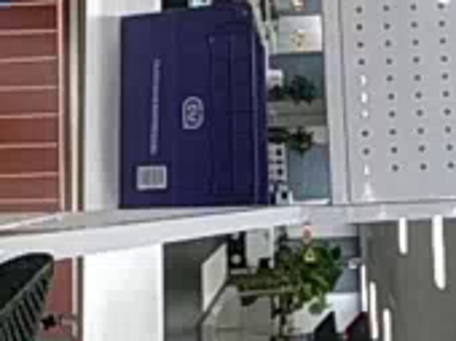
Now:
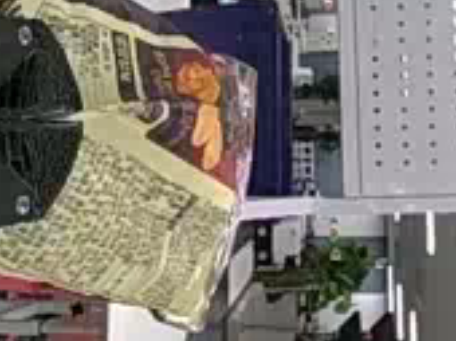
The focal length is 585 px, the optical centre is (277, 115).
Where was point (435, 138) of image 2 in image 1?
[424, 141]
